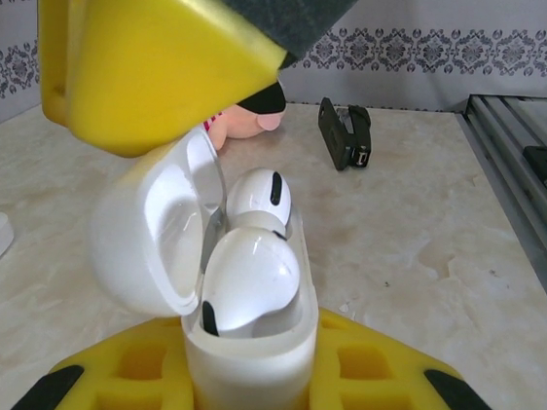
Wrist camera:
### Seen from the wrist camera, is moving the earbud seen at (250,282) toward the charging case seen at (157,226) a move to the right or to the left?
Left

### From this view, does the earbud seen at (250,282) appear wider than 2.8 cm? Write 1 for yes and 0 for no.
0

